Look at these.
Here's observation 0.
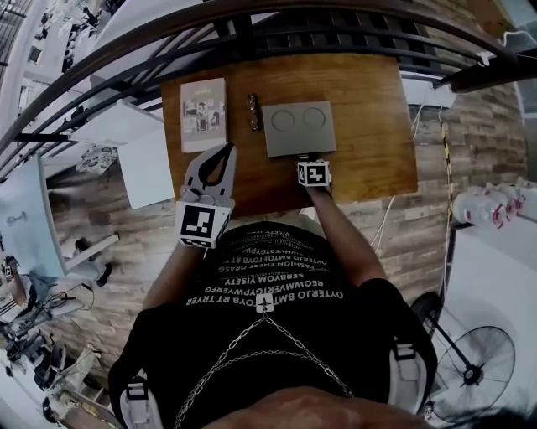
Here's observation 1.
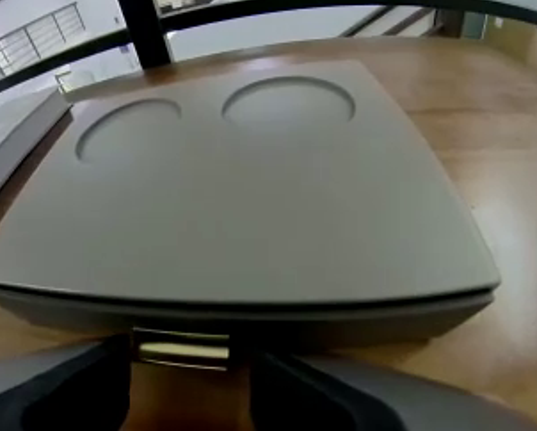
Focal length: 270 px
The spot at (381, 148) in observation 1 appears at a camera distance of 133 millimeters.
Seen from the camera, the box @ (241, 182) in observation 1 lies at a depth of 123 millimeters.
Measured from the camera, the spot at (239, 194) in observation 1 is 118 millimeters away.
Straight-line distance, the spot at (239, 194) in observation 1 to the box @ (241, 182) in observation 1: 8 millimeters.
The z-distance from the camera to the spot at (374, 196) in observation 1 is 115 millimeters.
